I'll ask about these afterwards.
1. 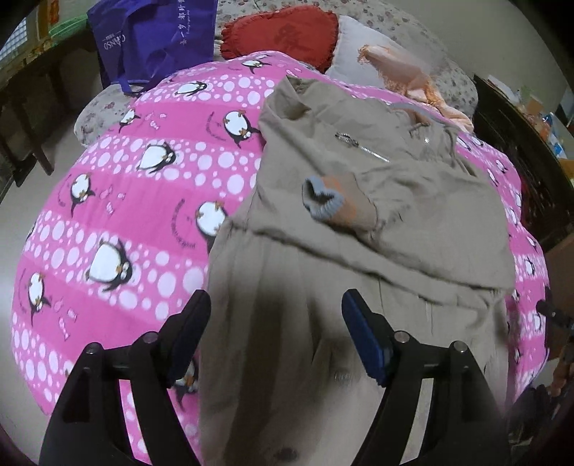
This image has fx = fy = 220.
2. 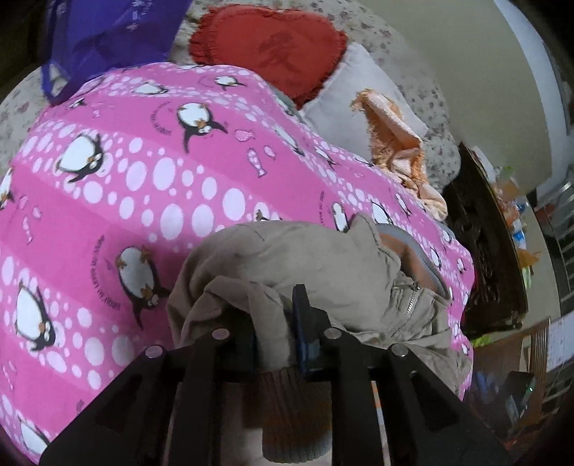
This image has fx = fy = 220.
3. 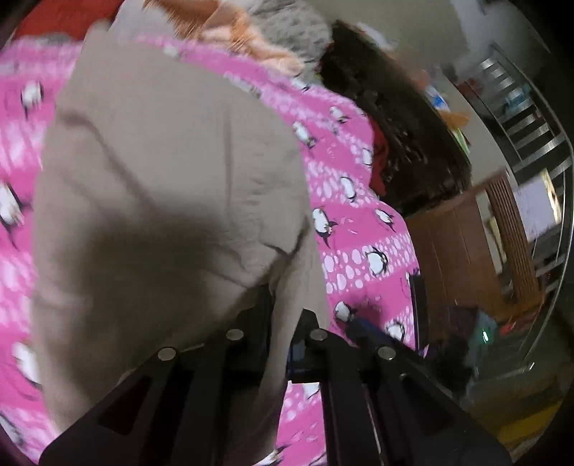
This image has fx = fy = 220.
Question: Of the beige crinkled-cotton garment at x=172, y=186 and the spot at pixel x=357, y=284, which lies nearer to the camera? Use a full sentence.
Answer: Comparing the beige crinkled-cotton garment at x=172, y=186 with the spot at pixel x=357, y=284, the nearer to the camera is the beige crinkled-cotton garment at x=172, y=186.

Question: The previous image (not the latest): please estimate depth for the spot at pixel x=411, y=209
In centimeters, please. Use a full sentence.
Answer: Measured from the camera, the spot at pixel x=411, y=209 is 39.0 cm away.

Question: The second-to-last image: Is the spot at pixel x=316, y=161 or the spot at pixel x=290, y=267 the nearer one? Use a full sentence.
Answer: Out of the spot at pixel x=316, y=161 and the spot at pixel x=290, y=267, closest to the camera is the spot at pixel x=290, y=267.

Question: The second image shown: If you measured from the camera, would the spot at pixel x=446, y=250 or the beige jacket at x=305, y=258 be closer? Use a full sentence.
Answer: Out of the spot at pixel x=446, y=250 and the beige jacket at x=305, y=258, closest to the camera is the beige jacket at x=305, y=258.

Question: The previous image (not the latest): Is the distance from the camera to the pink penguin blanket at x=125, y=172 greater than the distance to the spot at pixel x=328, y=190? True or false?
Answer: false

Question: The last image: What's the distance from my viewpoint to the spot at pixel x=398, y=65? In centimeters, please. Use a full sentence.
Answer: Seen from the camera, the spot at pixel x=398, y=65 lies at a depth of 56.5 cm.

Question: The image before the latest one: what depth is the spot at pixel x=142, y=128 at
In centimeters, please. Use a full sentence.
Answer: As far as I can tell, the spot at pixel x=142, y=128 is 14.3 cm from the camera.

